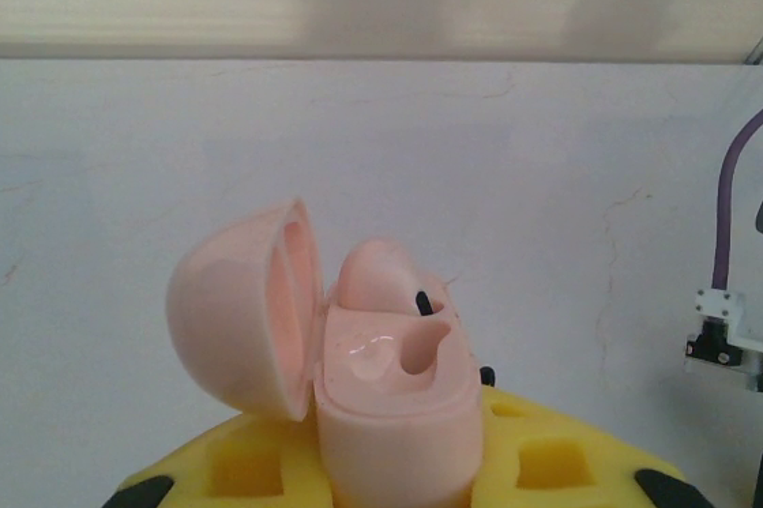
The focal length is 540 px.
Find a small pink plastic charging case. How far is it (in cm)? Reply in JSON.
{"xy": [256, 334], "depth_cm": 6.0}
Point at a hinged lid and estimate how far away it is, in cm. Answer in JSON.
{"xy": [245, 293], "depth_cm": 6.1}
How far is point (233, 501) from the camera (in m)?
0.059
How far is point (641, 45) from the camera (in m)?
0.720
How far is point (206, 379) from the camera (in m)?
0.064
